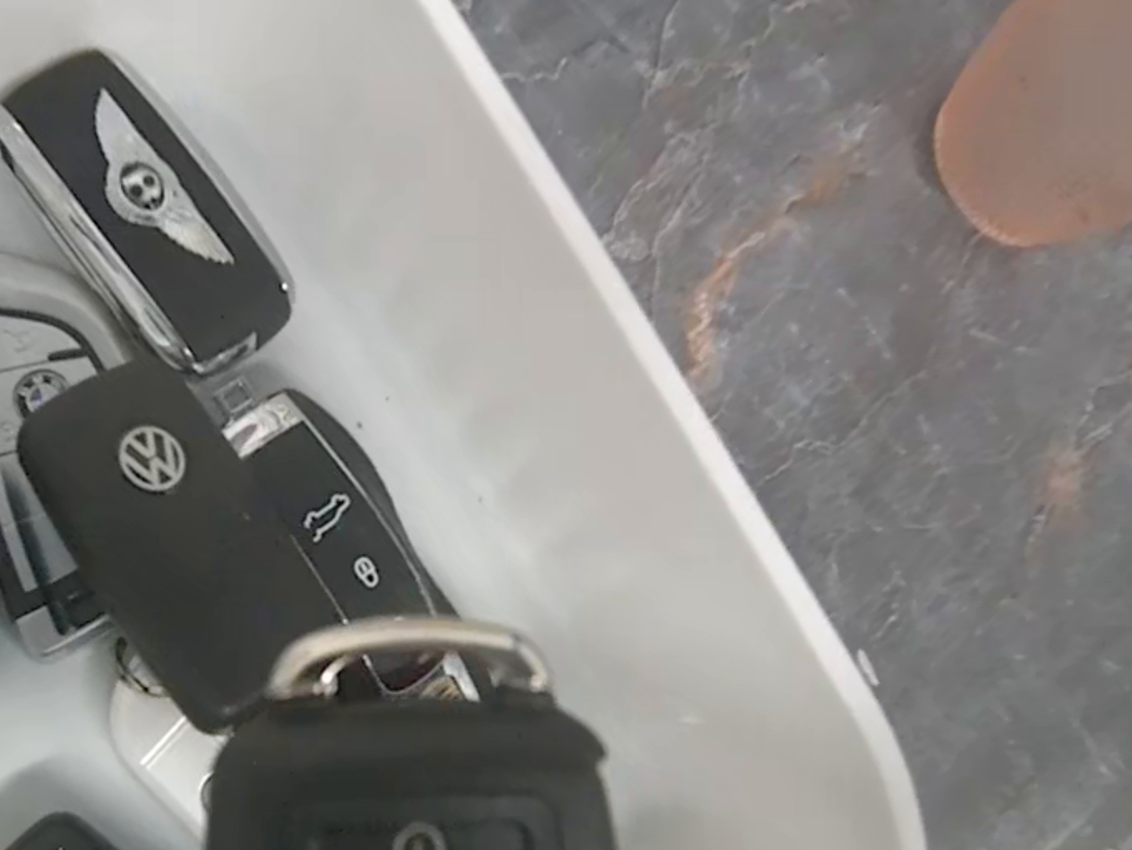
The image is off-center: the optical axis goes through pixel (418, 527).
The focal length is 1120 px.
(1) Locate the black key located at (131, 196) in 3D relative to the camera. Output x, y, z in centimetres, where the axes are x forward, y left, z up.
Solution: 22.0, 5.5, 6.5
